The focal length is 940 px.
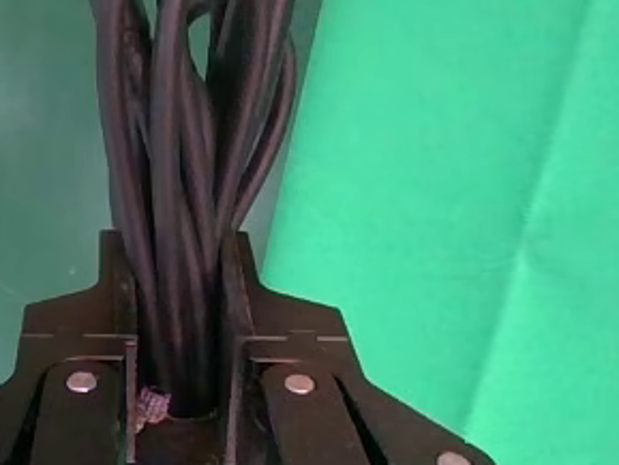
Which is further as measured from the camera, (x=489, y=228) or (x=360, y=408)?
(x=489, y=228)

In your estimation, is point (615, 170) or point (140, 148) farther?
point (615, 170)

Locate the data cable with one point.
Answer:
(187, 108)

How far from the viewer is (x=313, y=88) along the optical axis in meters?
0.433

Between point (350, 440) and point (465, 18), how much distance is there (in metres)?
0.307

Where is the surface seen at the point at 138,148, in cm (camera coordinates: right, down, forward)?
(-2.8, -1.3, 14.7)

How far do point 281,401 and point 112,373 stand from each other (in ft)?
0.075

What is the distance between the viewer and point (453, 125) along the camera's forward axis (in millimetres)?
403

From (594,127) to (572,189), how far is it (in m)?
0.025

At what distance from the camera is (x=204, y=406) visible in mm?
151

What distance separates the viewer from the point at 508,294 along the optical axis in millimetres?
404

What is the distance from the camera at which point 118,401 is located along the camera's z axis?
11.6cm

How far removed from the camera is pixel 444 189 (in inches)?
16.15

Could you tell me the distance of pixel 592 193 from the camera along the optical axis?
380 mm

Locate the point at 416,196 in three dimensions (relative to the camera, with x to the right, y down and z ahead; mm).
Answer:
(43, -15, 417)

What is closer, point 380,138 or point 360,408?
point 360,408

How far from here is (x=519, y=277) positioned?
0.401 meters

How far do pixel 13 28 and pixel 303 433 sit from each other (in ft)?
1.511
